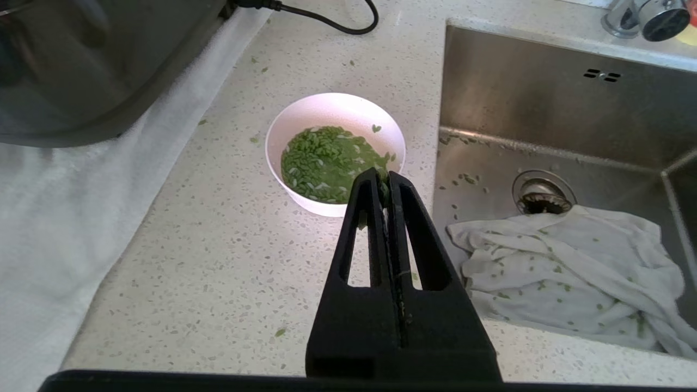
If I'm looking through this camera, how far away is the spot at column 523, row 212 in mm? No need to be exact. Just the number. 606
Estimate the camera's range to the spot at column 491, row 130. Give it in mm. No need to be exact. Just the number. 672
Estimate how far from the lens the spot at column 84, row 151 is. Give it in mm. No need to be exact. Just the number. 345
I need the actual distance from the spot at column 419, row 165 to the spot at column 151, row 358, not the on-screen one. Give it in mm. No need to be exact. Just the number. 306
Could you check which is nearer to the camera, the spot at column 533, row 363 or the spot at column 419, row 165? spot at column 533, row 363
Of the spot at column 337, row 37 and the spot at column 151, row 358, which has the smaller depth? spot at column 151, row 358
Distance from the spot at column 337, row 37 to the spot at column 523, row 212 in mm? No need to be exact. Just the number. 420
